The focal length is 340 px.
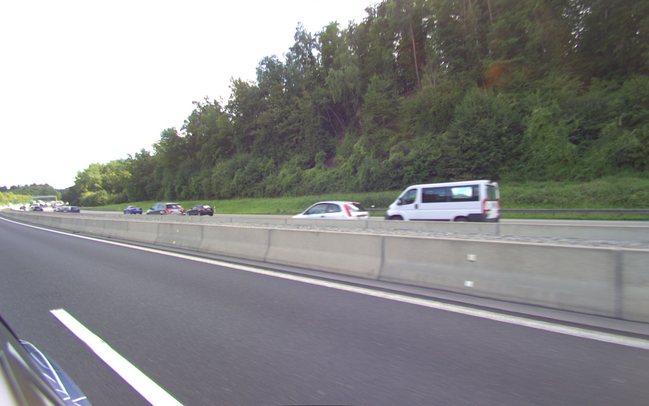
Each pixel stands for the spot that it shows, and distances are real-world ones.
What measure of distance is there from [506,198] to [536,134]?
3210cm

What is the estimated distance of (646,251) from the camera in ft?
13.8

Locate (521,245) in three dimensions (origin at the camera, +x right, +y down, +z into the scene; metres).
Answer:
(3.05, 0.64, 5.08)

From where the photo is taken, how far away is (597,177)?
3474 centimetres

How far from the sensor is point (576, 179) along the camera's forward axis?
35.0 metres

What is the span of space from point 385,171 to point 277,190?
21523mm

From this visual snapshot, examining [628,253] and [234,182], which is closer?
[628,253]

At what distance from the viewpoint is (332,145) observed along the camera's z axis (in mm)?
67853

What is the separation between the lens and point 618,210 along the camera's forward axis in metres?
23.5

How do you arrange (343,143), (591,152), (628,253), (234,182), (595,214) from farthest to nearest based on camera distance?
(234,182), (343,143), (591,152), (595,214), (628,253)

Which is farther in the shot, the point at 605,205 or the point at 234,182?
the point at 234,182

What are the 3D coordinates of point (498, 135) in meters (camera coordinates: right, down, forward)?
(21.89, -7.89, 41.35)

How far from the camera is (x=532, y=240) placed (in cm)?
611

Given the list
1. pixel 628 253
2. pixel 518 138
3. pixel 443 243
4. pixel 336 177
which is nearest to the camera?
pixel 628 253

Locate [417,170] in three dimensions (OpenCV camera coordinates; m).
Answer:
(13.52, -4.27, 46.59)

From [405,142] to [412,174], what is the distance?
6.90 m

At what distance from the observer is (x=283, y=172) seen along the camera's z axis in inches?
2604

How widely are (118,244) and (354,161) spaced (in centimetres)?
4640

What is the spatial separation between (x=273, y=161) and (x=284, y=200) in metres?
15.4

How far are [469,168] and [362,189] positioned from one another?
15.4 meters

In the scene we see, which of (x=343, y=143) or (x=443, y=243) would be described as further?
(x=343, y=143)

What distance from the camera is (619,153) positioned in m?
33.6

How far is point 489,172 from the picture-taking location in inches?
1612
